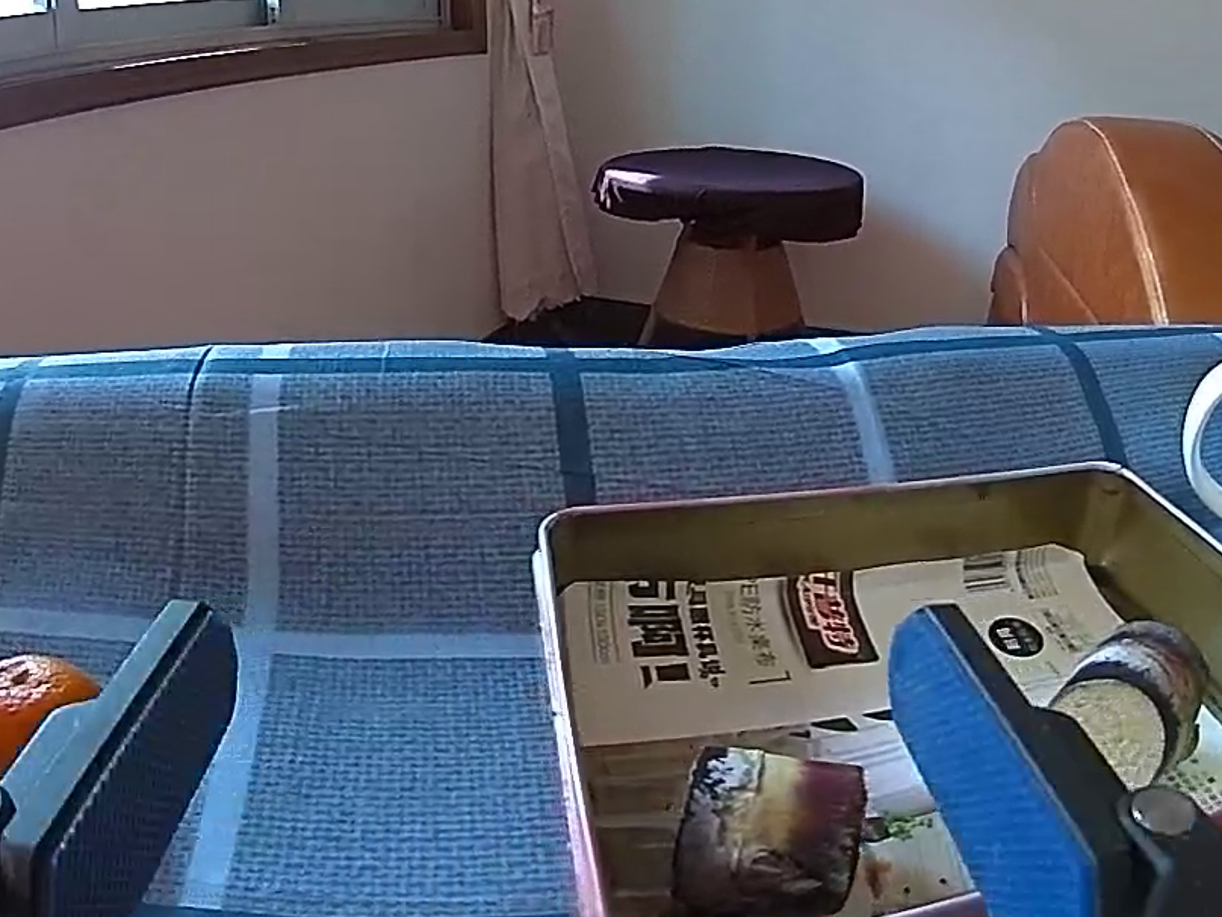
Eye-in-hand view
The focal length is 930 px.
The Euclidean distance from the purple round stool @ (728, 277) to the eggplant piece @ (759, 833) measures 1.887 metres.
